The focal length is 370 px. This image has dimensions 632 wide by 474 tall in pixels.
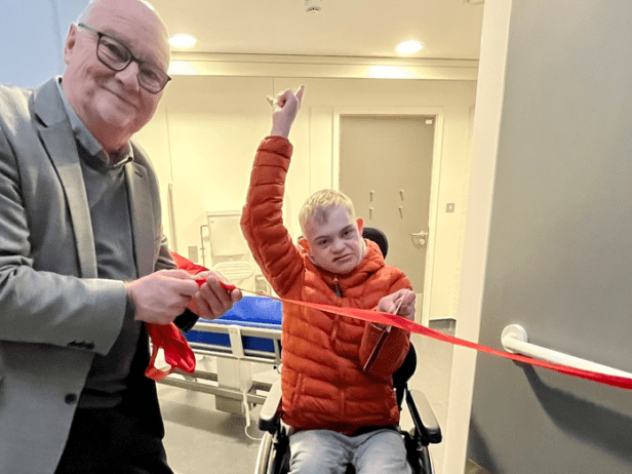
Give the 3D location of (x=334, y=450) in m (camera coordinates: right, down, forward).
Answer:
(0.05, 0.59, 1.01)

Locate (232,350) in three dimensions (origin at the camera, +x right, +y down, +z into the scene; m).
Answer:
(-0.43, 0.57, 1.81)

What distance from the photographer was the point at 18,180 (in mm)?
524

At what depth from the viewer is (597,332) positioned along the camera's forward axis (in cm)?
88

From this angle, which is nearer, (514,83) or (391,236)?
(514,83)

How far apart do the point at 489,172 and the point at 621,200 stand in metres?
0.32

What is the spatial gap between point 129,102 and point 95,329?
0.38m

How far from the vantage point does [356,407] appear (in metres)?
1.05

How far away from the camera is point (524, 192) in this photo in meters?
1.00

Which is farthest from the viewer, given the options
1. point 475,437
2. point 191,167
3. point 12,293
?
point 191,167

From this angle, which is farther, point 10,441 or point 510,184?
point 510,184

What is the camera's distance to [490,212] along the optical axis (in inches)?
42.9

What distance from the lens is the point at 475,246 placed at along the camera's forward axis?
1.15 metres

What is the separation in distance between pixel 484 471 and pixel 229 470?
4.16 feet

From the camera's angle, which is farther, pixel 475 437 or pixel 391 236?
pixel 391 236

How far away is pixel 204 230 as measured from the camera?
324 cm

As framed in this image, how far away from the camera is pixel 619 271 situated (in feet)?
2.72

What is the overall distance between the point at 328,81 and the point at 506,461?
117 inches

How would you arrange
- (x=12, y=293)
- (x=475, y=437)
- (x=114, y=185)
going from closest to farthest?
(x=12, y=293) < (x=114, y=185) < (x=475, y=437)

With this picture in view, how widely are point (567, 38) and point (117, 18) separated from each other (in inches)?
36.9

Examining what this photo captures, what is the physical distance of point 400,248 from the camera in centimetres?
376

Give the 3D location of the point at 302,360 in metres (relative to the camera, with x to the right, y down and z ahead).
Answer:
(-0.05, 0.37, 1.09)

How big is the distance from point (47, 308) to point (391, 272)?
0.87m
